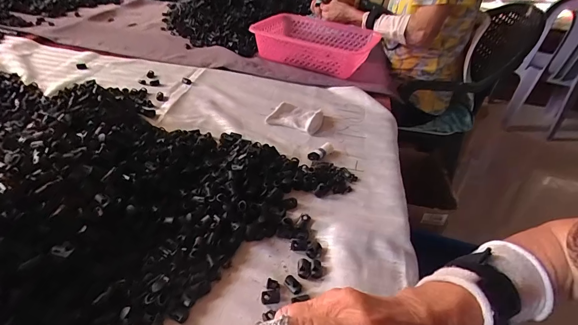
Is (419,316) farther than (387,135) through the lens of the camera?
No

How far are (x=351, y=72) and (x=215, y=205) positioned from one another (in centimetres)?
44.0

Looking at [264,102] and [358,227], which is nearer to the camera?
[358,227]

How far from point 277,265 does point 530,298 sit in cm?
23.8

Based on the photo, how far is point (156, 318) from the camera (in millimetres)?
311

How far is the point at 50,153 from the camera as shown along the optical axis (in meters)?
0.396

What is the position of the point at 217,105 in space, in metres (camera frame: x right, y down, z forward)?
(-0.139, -0.112, 0.634)

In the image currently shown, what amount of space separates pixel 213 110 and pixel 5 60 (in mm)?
492

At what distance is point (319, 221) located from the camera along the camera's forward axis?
422mm

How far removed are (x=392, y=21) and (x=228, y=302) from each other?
0.581 meters

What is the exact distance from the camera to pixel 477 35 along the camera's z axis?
69.0cm

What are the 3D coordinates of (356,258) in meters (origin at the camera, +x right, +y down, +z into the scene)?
(0.080, 0.113, 0.383)

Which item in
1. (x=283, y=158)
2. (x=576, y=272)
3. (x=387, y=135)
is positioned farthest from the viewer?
(x=387, y=135)

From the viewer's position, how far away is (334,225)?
1.357ft

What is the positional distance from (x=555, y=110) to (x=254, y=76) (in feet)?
4.175

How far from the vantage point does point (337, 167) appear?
0.506 meters

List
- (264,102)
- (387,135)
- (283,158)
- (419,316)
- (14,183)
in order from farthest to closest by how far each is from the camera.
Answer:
(264,102) → (387,135) → (283,158) → (14,183) → (419,316)

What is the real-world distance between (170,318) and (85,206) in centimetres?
15.8

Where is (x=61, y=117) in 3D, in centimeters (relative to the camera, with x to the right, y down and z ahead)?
(-32.4, -6.4, 46.5)

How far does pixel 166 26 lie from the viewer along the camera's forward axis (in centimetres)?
93.9

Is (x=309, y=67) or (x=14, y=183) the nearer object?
(x=14, y=183)

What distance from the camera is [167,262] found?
35.8 cm

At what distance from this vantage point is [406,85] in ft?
2.372
